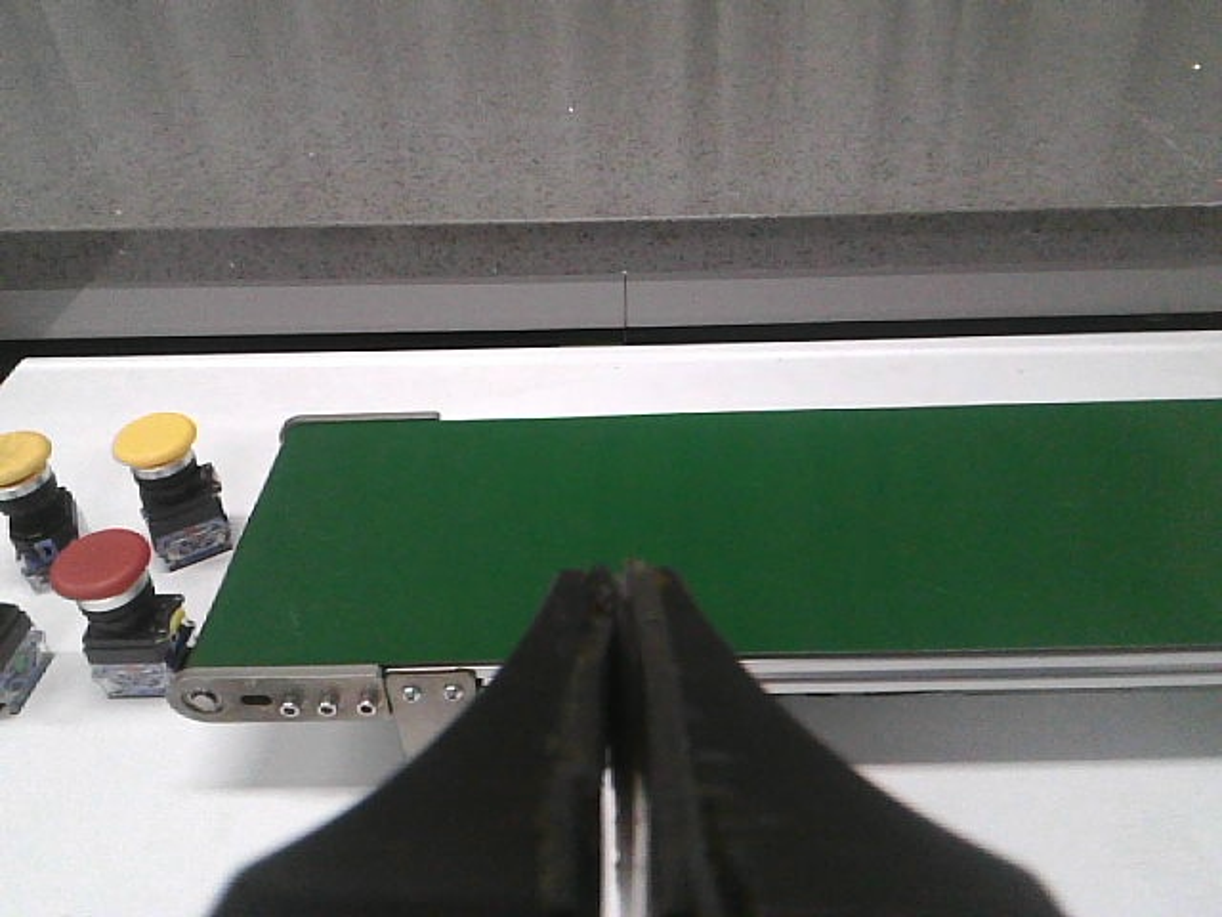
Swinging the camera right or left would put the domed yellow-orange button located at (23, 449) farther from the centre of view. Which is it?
right
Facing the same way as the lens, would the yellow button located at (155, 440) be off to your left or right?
left
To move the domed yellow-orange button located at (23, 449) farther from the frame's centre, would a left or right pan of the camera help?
right
